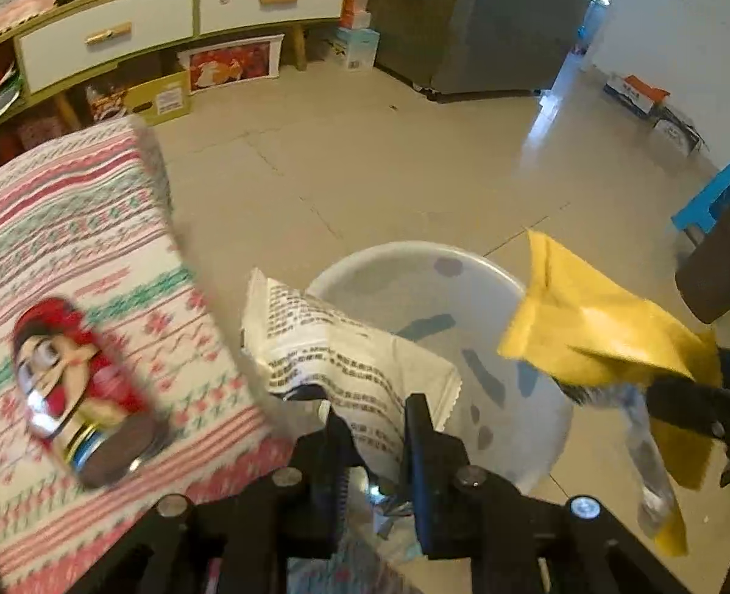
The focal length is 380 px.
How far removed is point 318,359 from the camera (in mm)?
99

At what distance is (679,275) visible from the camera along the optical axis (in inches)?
33.10

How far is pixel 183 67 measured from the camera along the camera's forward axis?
829 mm

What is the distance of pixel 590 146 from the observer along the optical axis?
4.076ft

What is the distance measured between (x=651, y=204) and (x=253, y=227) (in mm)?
1386

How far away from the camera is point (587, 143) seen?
1.250 m

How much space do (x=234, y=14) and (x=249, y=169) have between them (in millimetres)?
517

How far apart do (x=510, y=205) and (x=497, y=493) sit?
882 mm

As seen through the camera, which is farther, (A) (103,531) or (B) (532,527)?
(A) (103,531)

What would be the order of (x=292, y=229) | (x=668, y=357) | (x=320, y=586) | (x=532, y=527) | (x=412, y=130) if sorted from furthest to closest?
1. (x=412, y=130)
2. (x=292, y=229)
3. (x=320, y=586)
4. (x=668, y=357)
5. (x=532, y=527)

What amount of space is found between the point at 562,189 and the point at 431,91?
536 millimetres

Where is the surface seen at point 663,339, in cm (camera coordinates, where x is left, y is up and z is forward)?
(-10.7, -1.4, 10.3)

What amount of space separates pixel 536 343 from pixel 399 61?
130.5cm

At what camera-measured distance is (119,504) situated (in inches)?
4.88

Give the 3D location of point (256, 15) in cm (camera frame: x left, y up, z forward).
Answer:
(31.3, 79.9, 81.0)

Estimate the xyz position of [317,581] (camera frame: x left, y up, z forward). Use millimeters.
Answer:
(22, -121, 126)

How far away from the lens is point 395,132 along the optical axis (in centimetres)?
93.6

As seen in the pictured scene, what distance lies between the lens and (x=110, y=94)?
696 millimetres

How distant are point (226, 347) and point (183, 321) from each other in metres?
0.030

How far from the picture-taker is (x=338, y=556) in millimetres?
136

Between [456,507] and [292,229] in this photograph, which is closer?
[456,507]

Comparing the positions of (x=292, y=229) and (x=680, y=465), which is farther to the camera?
(x=292, y=229)

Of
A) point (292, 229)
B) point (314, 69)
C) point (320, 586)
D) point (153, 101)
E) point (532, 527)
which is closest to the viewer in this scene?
point (532, 527)
